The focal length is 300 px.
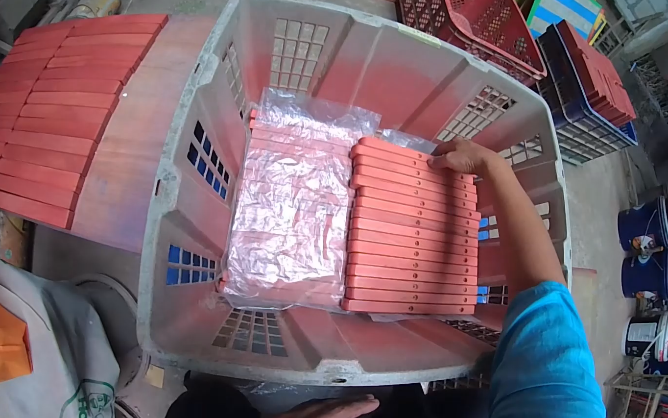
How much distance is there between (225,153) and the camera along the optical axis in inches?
14.37

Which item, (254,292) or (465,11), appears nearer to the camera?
(254,292)

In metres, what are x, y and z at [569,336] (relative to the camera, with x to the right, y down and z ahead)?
(0.207, 0.106, 0.185)

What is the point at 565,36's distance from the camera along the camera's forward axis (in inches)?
27.49

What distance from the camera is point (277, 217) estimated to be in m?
0.420

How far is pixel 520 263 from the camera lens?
0.278 m

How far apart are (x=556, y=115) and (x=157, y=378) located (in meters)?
1.478

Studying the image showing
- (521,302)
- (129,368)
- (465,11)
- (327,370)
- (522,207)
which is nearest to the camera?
(327,370)

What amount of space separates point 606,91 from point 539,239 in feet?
3.142

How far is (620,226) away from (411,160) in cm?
179.8

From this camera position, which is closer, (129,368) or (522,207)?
(522,207)

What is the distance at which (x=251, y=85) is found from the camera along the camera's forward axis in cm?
42.8

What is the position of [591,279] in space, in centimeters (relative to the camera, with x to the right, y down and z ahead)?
(73.4, 18.1, 60.4)

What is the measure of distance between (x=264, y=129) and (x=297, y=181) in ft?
0.327

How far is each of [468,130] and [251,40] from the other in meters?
0.387

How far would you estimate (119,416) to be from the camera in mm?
465

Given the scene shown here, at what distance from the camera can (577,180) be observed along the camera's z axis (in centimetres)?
112.8

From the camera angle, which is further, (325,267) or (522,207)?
(325,267)

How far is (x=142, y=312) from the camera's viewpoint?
0.186m

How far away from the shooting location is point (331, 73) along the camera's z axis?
394 mm

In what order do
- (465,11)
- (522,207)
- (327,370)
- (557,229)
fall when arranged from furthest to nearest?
(465,11)
(557,229)
(522,207)
(327,370)

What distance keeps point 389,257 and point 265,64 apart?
33.1 cm

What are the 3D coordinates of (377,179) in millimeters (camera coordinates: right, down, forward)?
(64, -44, 448)
